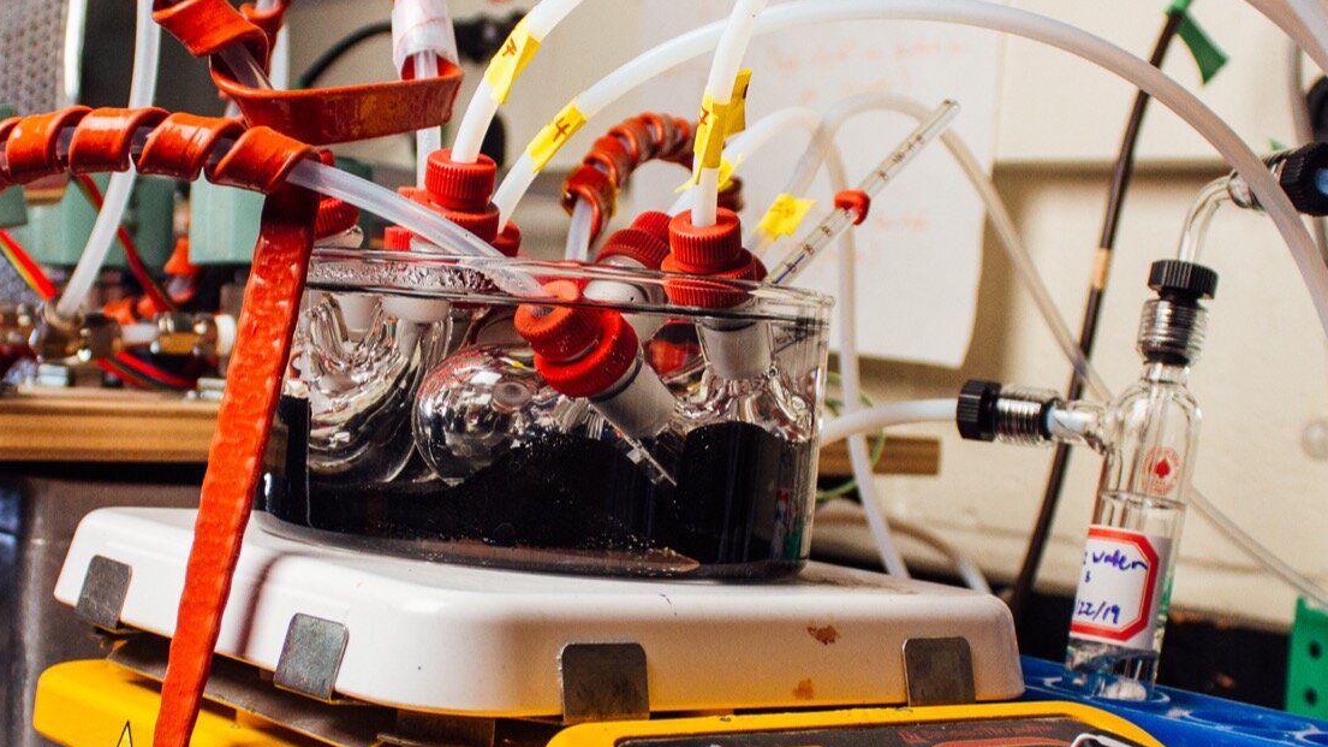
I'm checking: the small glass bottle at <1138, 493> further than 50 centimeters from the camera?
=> yes
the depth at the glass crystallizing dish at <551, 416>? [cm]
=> 65.4
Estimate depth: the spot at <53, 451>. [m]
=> 0.844
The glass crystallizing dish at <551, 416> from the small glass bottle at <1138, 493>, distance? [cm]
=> 20.3
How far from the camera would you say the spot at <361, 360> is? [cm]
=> 68.8
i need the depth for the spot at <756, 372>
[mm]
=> 697
